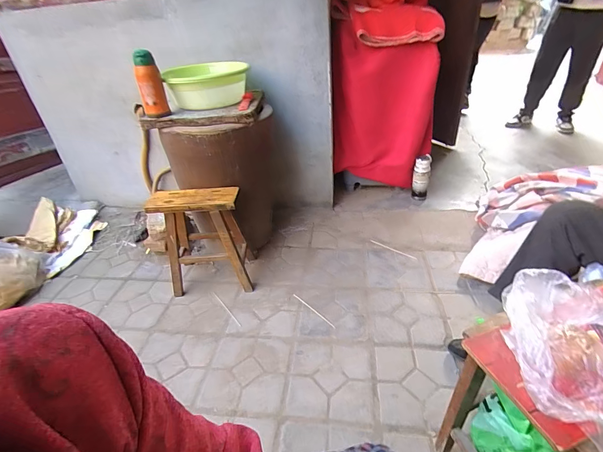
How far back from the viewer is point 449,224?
56.94 inches

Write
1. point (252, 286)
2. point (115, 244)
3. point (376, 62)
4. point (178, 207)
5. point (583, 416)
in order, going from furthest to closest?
point (115, 244)
point (376, 62)
point (252, 286)
point (178, 207)
point (583, 416)

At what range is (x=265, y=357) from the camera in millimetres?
1012

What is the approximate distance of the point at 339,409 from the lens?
86.9 centimetres

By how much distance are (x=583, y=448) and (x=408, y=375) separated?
561 mm

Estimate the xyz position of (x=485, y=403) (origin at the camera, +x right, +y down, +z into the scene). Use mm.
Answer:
(382, 370, 668)

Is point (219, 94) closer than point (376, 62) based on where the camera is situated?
Yes

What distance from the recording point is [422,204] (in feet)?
5.534

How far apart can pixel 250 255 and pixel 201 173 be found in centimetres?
40.6

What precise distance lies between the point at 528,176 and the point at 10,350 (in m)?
1.595

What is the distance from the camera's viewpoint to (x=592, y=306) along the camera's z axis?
498 mm

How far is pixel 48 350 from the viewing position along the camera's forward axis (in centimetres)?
18.9

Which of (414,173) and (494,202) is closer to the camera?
(494,202)

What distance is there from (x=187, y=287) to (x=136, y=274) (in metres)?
0.278

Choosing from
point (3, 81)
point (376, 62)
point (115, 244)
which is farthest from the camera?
point (3, 81)

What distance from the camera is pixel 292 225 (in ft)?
5.196

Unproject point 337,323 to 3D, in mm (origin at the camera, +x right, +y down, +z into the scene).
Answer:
(124, 334, 1108)

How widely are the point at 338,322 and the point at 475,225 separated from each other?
2.664 ft

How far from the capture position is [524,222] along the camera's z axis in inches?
47.17

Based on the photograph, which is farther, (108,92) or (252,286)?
(108,92)

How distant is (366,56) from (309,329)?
1143mm

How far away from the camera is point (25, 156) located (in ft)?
6.634

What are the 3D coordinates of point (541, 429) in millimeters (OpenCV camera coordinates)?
(308, 261, 413)
